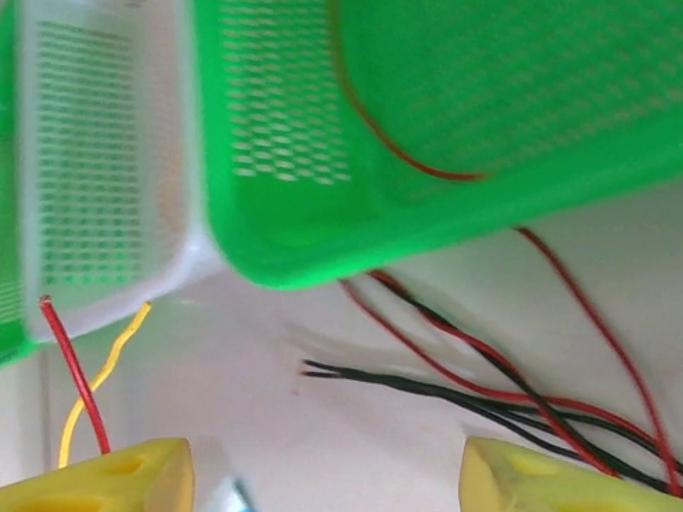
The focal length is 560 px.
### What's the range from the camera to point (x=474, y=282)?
276 millimeters

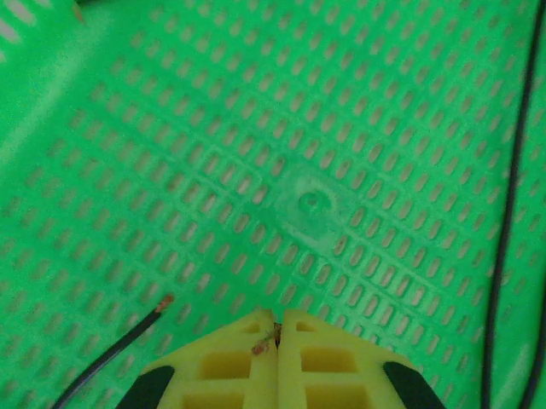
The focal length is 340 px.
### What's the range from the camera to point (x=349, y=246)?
116 millimeters

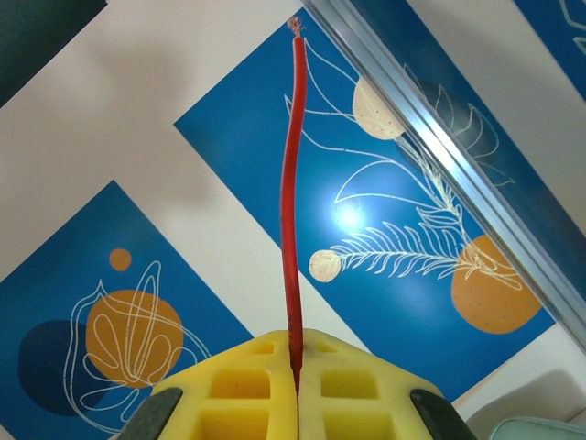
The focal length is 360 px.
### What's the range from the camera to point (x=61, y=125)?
532 millimeters

